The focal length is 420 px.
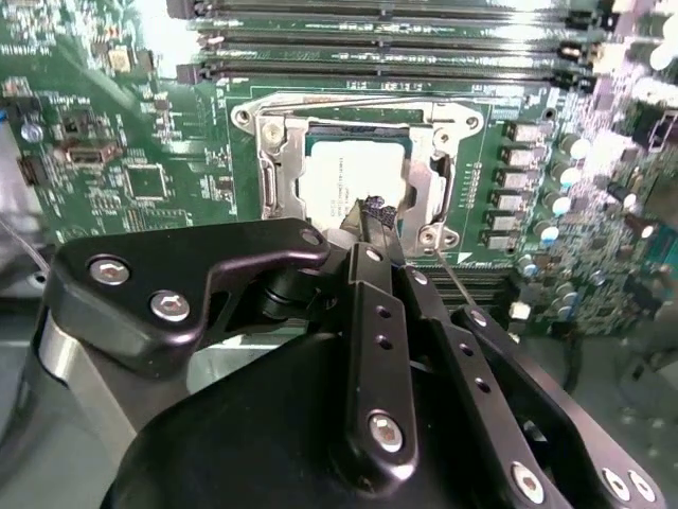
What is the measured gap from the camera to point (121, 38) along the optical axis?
154mm

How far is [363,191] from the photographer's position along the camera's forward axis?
0.590 feet

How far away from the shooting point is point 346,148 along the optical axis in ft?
0.555

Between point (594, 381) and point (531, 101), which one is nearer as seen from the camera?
point (531, 101)

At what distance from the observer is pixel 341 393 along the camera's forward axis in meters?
0.071

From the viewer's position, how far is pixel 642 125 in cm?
17.0

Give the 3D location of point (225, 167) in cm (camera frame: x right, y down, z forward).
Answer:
(-4.9, -3.7, 18.2)

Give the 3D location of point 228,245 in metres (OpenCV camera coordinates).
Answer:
(-0.025, -0.001, 0.094)

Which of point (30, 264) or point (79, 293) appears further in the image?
point (30, 264)

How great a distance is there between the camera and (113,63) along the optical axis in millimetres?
157

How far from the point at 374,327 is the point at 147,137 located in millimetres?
139

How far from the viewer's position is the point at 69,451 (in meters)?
0.174

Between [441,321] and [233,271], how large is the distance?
51 millimetres

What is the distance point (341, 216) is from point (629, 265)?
0.502 feet

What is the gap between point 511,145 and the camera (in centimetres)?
17.8

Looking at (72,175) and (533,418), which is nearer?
(533,418)

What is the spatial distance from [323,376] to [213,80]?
0.428ft
